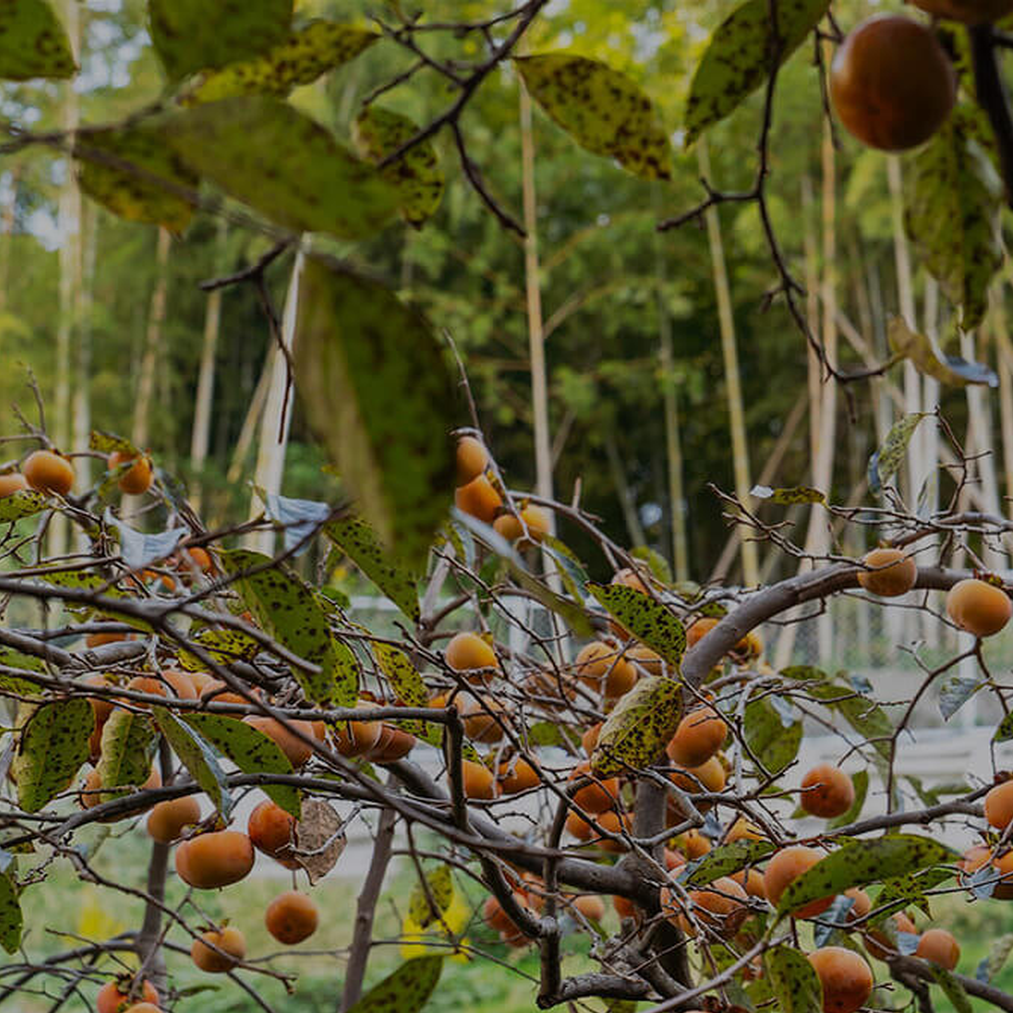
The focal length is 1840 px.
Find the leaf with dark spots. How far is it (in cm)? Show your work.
Location: (285, 176)
Edge pixels: (171, 112), (390, 218)
Span in the image = sqrt((390 - 171)**2 + (218 - 112)**2) = 243 px
Real span ~ 7.2 cm
Depth = focal length * real span / span in the image = 1840 * 7.2 / 243 = 54.5 cm
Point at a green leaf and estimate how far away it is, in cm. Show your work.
Location: (378, 405)
Edge pixels: (333, 265), (421, 570)
Span in the image = sqrt((421 - 333)**2 + (570 - 265)**2) = 317 px
Real span ~ 9.5 cm
Depth = focal length * real span / span in the image = 1840 * 9.5 / 317 = 55.1 cm
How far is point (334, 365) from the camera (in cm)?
55.0
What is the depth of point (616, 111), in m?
0.789
